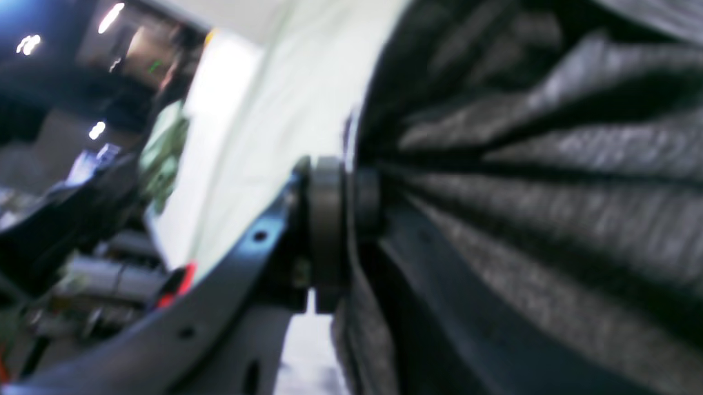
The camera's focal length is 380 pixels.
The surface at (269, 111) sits 50.9 centimetres from the camera.
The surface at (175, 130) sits 110.1 centimetres from the camera.
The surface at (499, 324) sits 6.0 centimetres from the camera.
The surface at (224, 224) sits 50.3 centimetres from the camera.
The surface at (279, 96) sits 49.7 centimetres from the camera.
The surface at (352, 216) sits 9.3 centimetres from the camera.
